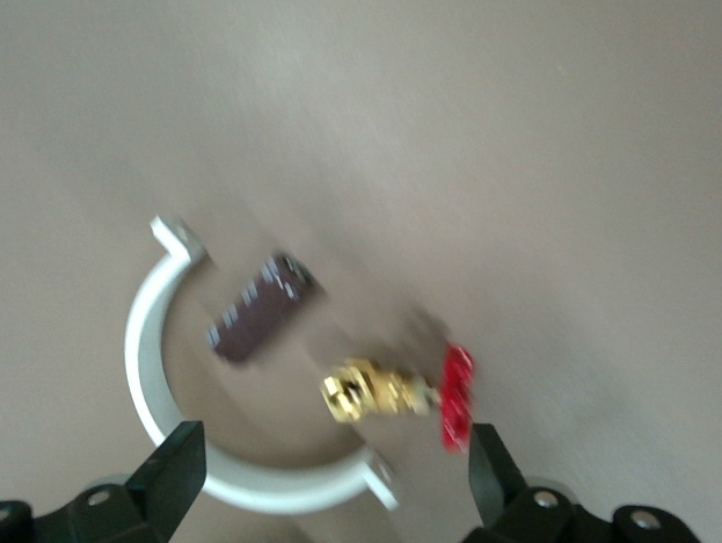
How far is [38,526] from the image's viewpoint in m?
0.100

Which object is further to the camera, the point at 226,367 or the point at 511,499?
the point at 226,367

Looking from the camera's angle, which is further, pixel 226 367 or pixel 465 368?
pixel 226 367

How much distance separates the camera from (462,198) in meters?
0.243

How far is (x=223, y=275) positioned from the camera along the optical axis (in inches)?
10.36

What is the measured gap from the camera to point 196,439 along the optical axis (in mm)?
142

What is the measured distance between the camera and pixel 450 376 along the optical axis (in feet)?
0.728

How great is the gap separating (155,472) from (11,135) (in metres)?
0.254

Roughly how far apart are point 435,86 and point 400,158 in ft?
0.135

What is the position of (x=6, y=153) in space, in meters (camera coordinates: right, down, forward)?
(-0.212, -0.070, 0.269)

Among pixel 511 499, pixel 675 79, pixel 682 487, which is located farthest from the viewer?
pixel 682 487

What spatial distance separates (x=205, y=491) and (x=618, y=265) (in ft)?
0.914

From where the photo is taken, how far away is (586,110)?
0.759 ft

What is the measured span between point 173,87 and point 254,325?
14.2cm

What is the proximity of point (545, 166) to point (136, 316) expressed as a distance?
23.8cm

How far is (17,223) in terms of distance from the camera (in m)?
0.274

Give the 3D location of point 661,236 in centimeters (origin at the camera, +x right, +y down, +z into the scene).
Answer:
(15.8, -1.9, 23.4)

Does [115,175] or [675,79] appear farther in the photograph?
[115,175]

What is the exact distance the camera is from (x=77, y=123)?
0.262 meters

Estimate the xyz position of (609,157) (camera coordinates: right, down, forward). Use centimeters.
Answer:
(13.0, -6.0, 23.2)

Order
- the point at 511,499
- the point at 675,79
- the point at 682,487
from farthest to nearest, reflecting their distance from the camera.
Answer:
the point at 682,487 > the point at 675,79 > the point at 511,499

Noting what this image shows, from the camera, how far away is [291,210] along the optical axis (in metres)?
0.254

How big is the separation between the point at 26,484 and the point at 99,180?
0.677 ft
